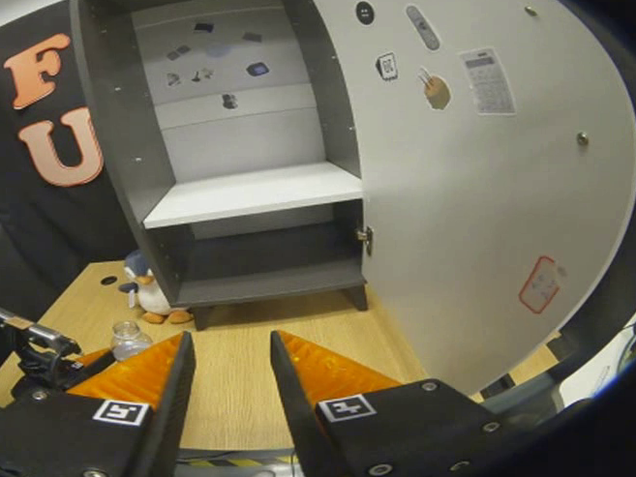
distance from camera to the spot at (113, 399) - 6.6cm
depth of the spot at (207, 400) - 41.8cm
farther from camera (the spot at (178, 401) vs the spot at (298, 160)) - the spot at (298, 160)
lens-to-spot at (333, 344) distance - 52.7cm
depth to the spot at (207, 448) - 32.7cm
depth reading for the spot at (301, 428) - 7.6cm
